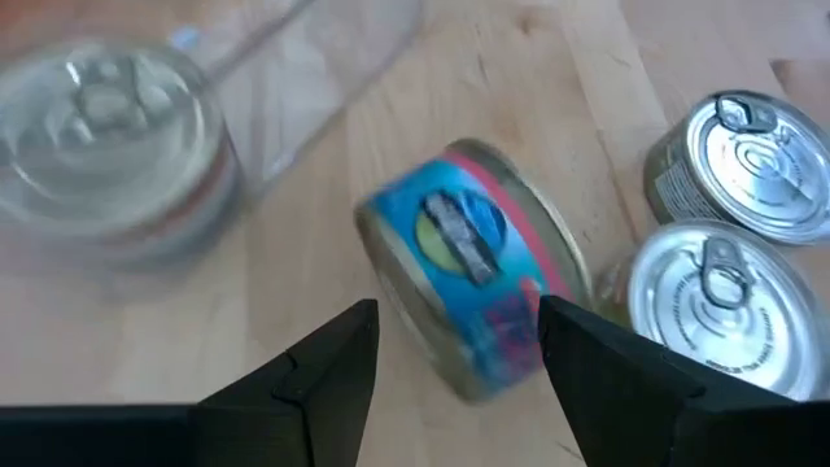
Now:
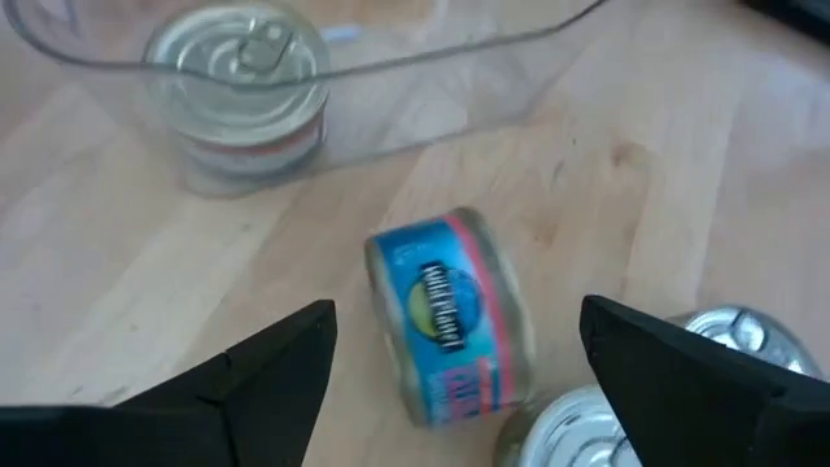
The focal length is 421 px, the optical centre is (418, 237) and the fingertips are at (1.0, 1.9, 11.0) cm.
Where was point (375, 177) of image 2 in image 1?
[315, 170]
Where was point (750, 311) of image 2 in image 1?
[723, 95]
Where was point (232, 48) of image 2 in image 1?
[69, 111]
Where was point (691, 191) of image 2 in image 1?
[602, 23]
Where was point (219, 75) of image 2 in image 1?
[74, 149]
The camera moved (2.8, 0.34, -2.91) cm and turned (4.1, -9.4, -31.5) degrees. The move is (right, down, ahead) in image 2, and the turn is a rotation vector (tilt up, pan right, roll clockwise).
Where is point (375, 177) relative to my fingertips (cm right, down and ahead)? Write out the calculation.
Match in image 1: (315, 170)
Lens distortion: small
Without the rotation = (315, 170) rotated by (-4.1, 9.4, 31.5) degrees = (424, 176)
Parallax in x = 424 - 375 = 49 px
Pixels from centre = 424 - 418 = 6 px
Depth = (focal length * move right - pixels from centre * move ahead) / parallax = (421 * 2.8 - 6 * (-2.91)) / 49 = (1178.8 - (-17.46)) / 49 = 1196.26 / 49 = 24.4 cm
Right of the camera = (x - centre x) * depth / focal length = (375 - 418) * 24.4 / 421 = -2.5 cm
Down from the camera = (y - centre y) * depth / focal length = (177 - 237) * 24.4 / 421 = -3.5 cm
From the fingertips = (right, down, depth) - fingertips = (-2.5, -3.5, 24.4) - (1.0, 1.9, 11.0) = (-3.5, -5.4, 13.4) cm
If I closed now, would that point be between the fingertips? no
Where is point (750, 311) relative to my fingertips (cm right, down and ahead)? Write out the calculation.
Match in image 1: (723, 95)
Lens distortion: small
Without the rotation = (723, 95) rotated by (-4.1, 9.4, 31.5) degrees = (866, 333)
Parallax in x = 866 - 750 = 116 px
Pixels from centre = 866 - 418 = 448 px
Depth = (focal length * move right - pixels from centre * move ahead) / parallax = (421 * 2.8 - 448 * (-2.91)) / 116 = (1178.8 - (-1303.68)) / 116 = 2482.48 / 116 = 21.4 cm
Right of the camera ≈ 17.1 cm
Down from the camera ≈ 3.8 cm
From the fingertips = (right, down, depth) - fingertips = (17.1, 3.8, 21.4) - (1.0, 1.9, 11.0) = (16.1, 1.9, 10.4) cm
If I closed now, would that point be between the fingertips? no
